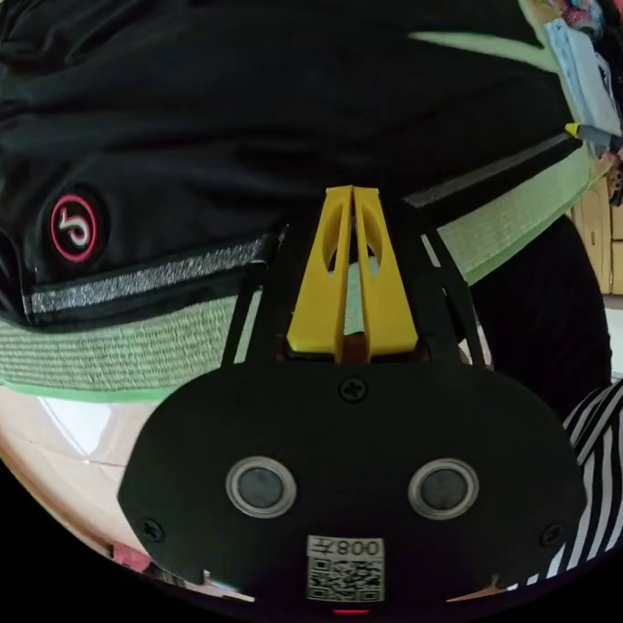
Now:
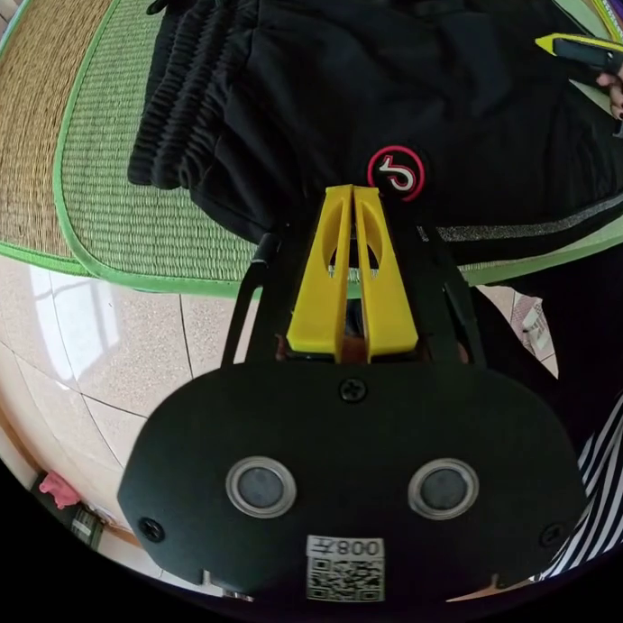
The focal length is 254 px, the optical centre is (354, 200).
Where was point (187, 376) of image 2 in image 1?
hidden
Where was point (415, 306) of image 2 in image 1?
on the gripper
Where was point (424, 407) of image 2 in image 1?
on the gripper
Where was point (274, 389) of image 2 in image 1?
on the gripper
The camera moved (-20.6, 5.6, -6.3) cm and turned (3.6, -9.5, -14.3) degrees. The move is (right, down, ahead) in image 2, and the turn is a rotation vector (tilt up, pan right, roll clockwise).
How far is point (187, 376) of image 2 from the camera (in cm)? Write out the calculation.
Match in image 1: hidden, so can't triangulate
Depth: about 68.5 cm
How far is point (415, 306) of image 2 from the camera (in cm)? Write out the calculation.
Match in image 1: it moves with the camera, so can't triangulate
Depth: about 7.1 cm
